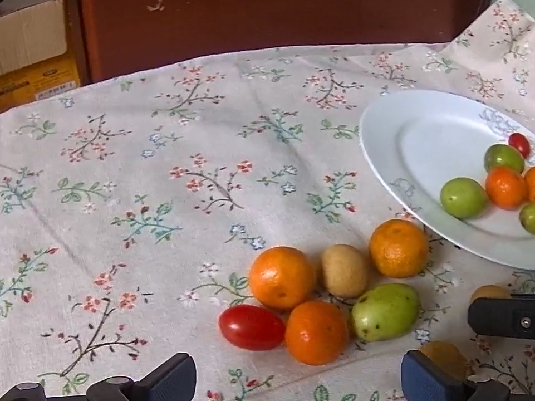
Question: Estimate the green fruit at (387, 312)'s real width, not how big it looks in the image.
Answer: I'd say 35 millimetres.

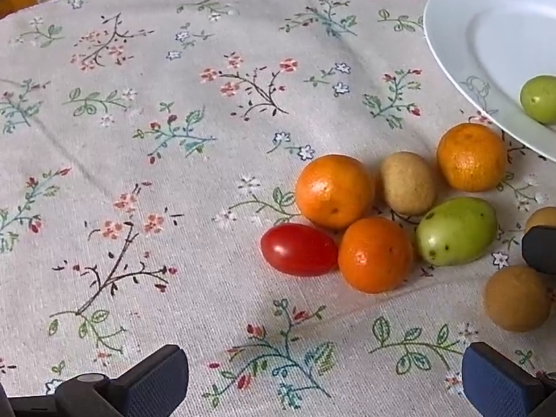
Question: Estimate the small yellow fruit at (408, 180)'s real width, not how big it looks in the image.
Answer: I'd say 24 millimetres.

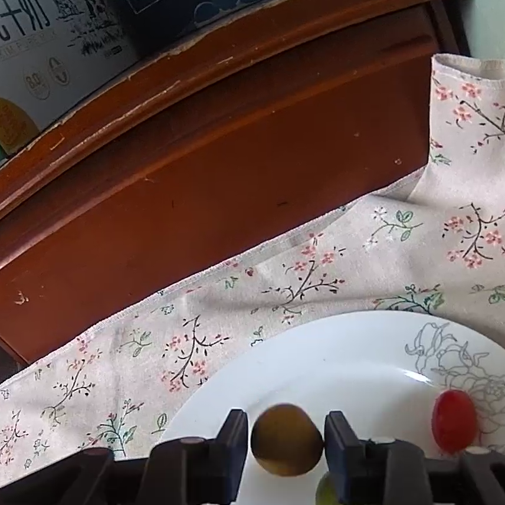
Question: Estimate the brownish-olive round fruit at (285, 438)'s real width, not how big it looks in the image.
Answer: I'd say 22 millimetres.

